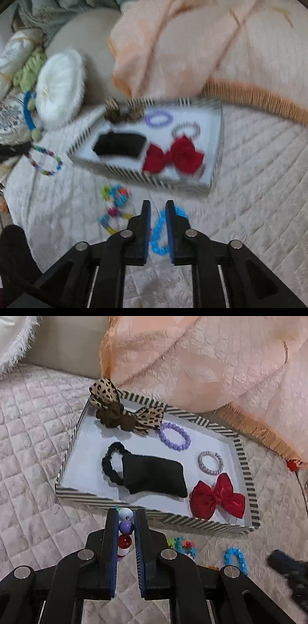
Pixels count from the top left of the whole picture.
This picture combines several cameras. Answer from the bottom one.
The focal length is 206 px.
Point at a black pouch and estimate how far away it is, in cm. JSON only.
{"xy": [154, 478], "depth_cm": 28.0}
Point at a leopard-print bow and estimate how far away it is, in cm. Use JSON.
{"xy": [122, 412], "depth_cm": 33.9}
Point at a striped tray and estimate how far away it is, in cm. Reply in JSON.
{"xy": [154, 512], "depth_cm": 25.6}
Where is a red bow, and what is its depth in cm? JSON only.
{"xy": [217, 496], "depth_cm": 30.9}
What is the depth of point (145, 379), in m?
0.422
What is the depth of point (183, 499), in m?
0.313
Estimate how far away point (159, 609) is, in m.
0.210
